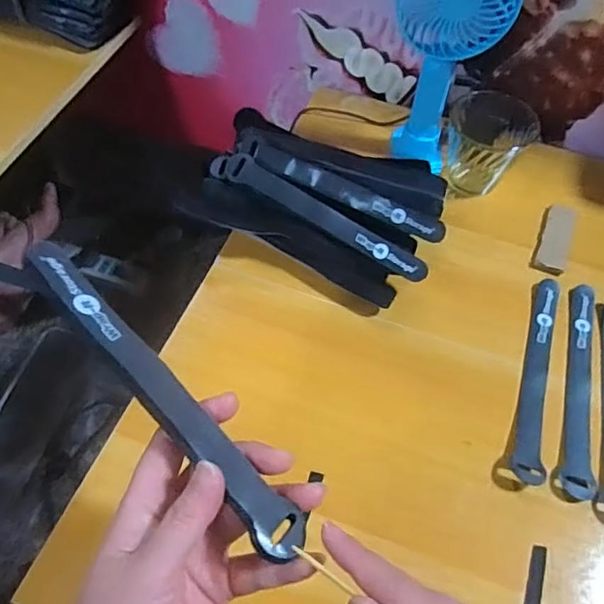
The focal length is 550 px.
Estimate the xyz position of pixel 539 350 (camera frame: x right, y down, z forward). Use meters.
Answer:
(0.210, 0.043, 0.486)

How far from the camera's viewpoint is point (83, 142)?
1176 millimetres

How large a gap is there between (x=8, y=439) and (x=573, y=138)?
0.962 metres

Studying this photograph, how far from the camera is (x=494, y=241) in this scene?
563mm

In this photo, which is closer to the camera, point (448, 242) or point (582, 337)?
point (582, 337)

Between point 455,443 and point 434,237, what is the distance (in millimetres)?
182

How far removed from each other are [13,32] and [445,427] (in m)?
0.795

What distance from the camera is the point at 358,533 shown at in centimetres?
41.6

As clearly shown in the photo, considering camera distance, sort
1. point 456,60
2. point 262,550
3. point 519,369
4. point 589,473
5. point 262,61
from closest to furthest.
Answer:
point 262,550 → point 589,473 → point 519,369 → point 456,60 → point 262,61

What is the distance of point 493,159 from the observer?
58.2cm

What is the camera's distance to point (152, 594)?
0.238m

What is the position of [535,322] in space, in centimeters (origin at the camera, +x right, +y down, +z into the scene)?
(21.5, 1.9, 50.5)

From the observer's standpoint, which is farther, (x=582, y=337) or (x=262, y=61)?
(x=262, y=61)

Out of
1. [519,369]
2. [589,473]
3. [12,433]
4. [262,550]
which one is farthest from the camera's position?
[12,433]

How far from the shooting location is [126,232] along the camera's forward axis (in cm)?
128.6

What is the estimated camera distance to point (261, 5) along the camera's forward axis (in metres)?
0.700

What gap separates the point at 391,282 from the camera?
0.519 metres

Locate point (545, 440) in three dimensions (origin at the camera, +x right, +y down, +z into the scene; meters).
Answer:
(0.194, 0.110, 0.437)

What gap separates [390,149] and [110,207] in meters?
0.806

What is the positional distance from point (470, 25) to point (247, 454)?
467 millimetres

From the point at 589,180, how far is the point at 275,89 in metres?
0.427

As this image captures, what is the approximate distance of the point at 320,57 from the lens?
2.369 ft

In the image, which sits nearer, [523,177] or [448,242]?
[448,242]
